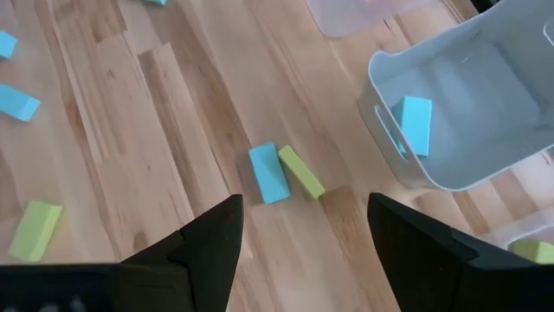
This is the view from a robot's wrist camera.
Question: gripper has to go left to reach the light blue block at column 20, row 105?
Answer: Yes.

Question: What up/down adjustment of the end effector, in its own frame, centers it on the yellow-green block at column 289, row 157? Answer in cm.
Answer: Down: 5 cm.

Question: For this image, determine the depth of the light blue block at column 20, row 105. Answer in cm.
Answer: 33 cm.

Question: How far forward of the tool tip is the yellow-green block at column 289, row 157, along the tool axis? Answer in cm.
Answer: 17 cm.

